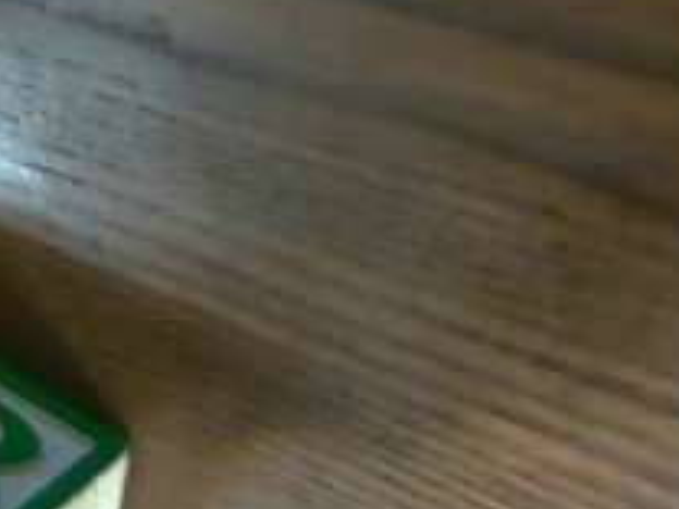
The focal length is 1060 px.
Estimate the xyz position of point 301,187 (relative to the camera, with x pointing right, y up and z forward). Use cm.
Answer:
(-0.4, 0.6, 9.4)

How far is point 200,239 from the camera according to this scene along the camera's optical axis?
102mm

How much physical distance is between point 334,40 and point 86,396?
52 millimetres

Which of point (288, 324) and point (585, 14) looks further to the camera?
point (288, 324)

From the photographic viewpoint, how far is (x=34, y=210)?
0.11 meters

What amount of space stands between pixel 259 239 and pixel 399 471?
1.00 inches

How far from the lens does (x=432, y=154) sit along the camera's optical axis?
0.09 metres

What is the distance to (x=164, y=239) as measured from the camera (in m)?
0.10

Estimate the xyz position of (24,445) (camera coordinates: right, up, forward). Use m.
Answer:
(-0.034, -0.021, 0.111)

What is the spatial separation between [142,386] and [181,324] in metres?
0.01

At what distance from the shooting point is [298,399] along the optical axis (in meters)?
0.10

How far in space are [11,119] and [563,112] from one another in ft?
0.18

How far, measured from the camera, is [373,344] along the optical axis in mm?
97

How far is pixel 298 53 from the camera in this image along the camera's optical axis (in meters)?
0.09

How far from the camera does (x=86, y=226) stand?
0.11 metres

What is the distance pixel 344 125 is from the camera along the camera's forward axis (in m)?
0.09

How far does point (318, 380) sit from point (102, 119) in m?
0.03

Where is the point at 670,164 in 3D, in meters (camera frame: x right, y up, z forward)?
(0.023, 0.006, 0.080)
